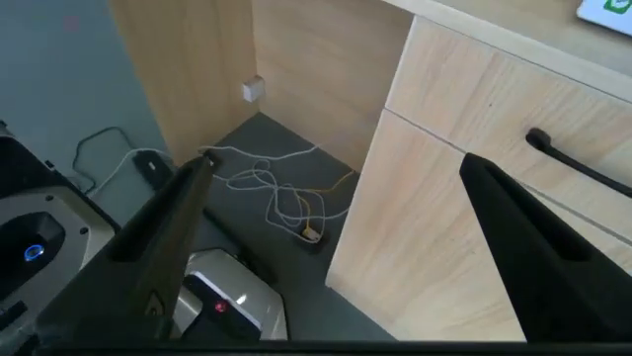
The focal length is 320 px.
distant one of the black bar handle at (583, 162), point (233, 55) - point (233, 55)
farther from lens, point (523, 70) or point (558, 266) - point (523, 70)
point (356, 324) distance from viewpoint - 104.5 cm
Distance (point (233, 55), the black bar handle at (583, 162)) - 118.7 cm
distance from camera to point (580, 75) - 28.5 cm
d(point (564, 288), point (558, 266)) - 0.5 cm
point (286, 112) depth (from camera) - 139.4 cm
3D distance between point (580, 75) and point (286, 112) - 117.9 cm
